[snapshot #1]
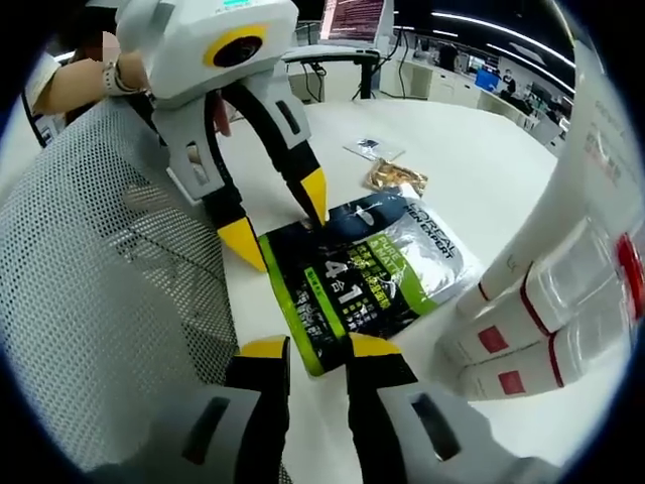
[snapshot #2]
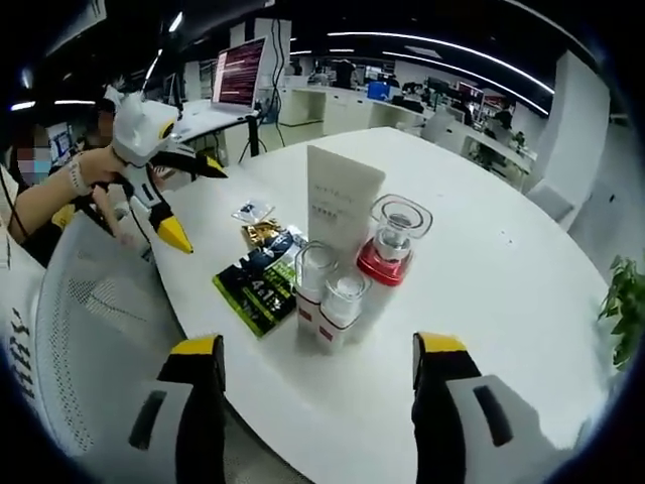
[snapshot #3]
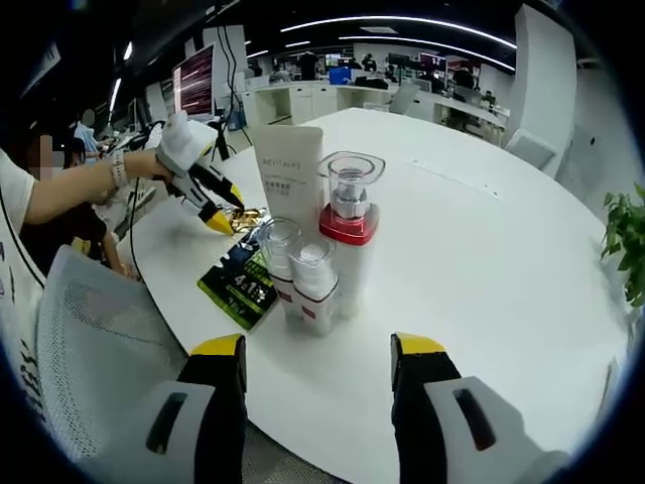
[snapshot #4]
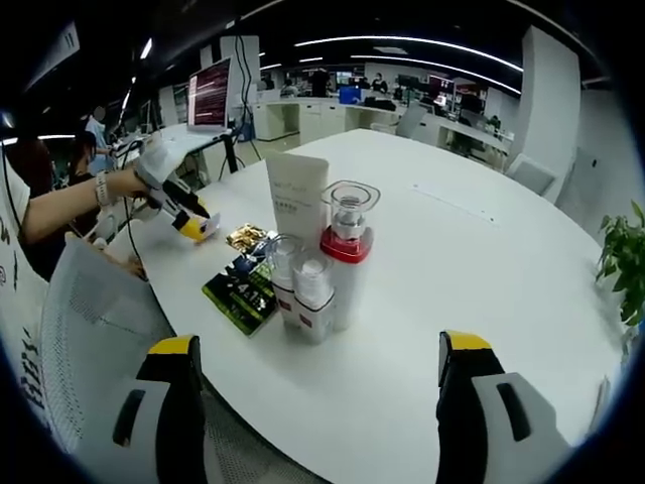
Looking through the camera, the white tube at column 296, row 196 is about 6 inches away.
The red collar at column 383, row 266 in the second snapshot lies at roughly 6 inches from the camera.
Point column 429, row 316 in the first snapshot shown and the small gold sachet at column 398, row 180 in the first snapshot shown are 6 inches apart.
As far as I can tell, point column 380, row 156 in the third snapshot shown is 19 inches from the camera.
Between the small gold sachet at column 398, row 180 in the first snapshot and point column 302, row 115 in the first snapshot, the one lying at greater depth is the small gold sachet at column 398, row 180 in the first snapshot.
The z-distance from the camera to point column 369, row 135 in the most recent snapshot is 37 inches.
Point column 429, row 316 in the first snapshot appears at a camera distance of 5 inches.
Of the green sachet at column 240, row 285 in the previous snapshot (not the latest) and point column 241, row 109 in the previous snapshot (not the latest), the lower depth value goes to the green sachet at column 240, row 285 in the previous snapshot (not the latest).
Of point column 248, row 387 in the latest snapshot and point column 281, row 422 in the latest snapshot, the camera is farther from point column 248, row 387 in the latest snapshot.
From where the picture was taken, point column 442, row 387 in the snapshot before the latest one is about 2 inches away.
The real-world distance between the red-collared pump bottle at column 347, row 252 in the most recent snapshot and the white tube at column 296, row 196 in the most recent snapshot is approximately 2 inches.
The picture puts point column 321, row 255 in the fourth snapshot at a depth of 6 inches.
